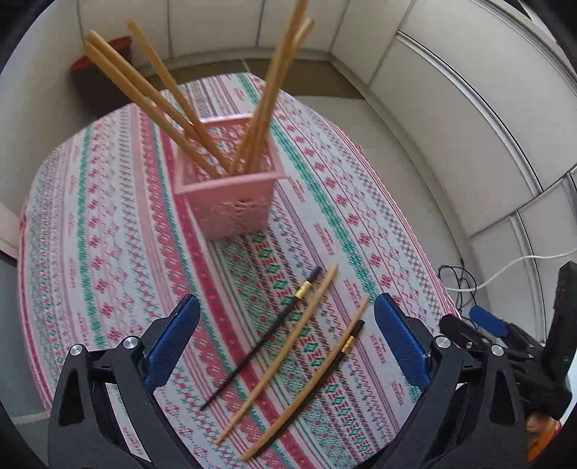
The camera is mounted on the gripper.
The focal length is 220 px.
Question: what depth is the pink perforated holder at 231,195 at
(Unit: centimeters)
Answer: 15.9 cm

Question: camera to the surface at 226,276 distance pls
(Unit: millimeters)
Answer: 218 mm

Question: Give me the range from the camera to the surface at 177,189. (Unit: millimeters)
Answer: 135 mm

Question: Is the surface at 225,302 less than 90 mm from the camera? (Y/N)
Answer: N

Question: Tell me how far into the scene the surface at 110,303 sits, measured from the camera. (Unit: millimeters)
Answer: 177 mm

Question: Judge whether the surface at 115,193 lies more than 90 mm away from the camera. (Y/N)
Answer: Y

